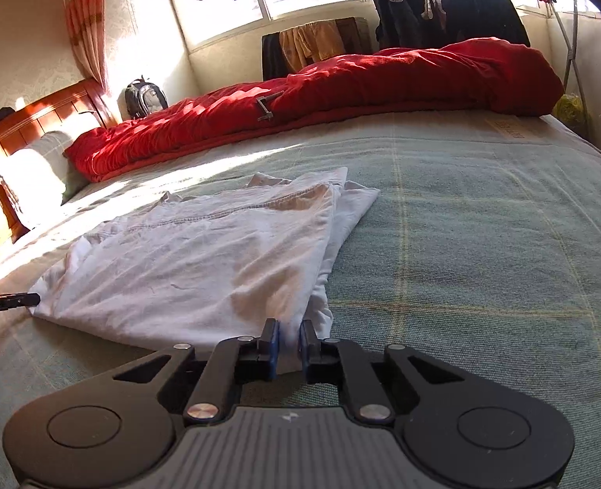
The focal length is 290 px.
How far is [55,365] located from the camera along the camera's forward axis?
0.20 m

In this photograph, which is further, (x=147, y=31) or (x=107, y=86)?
(x=147, y=31)

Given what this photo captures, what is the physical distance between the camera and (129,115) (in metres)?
1.57

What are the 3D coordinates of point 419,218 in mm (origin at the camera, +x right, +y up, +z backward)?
(111, 25, -255)

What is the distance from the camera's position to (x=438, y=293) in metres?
0.18

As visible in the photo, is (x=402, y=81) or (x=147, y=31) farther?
(x=147, y=31)

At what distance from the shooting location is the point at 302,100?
63.2cm

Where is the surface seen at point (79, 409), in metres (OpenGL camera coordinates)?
(-0.050, -0.036, -0.044)

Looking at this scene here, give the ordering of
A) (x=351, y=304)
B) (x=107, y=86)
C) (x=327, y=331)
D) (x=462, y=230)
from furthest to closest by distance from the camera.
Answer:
(x=107, y=86) → (x=462, y=230) → (x=351, y=304) → (x=327, y=331)

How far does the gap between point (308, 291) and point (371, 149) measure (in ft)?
1.06

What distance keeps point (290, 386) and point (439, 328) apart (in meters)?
0.10

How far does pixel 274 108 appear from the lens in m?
0.67

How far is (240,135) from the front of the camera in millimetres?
699

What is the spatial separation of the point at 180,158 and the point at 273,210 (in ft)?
1.93

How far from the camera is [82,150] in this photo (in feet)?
3.23

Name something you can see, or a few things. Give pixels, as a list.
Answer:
- wooden headboard (38, 111)

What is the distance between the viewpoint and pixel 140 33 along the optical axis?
1.56 meters

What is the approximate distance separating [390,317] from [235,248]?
0.466ft
